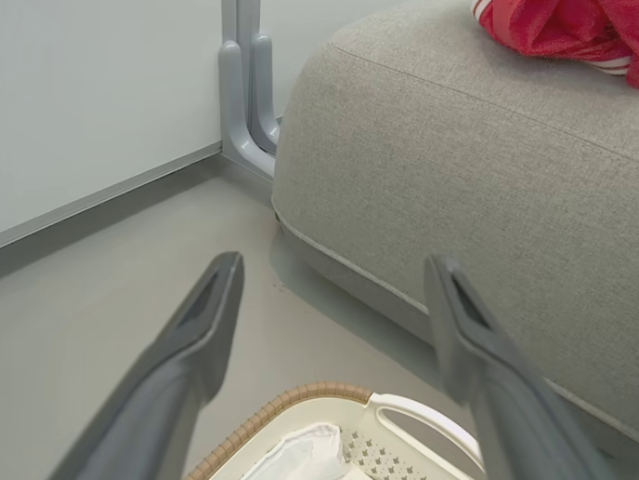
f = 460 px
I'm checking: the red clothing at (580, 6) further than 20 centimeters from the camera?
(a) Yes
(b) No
a
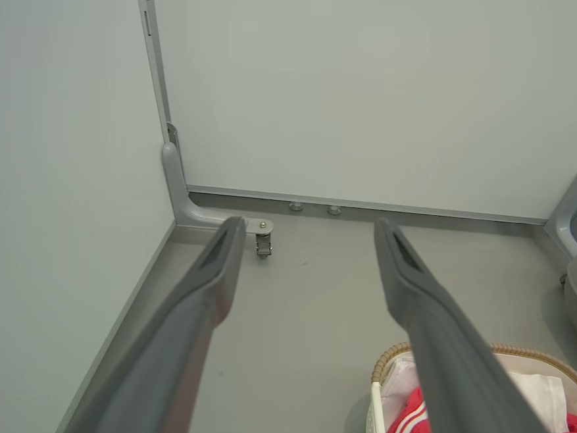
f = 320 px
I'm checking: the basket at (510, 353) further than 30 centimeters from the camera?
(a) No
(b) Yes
b
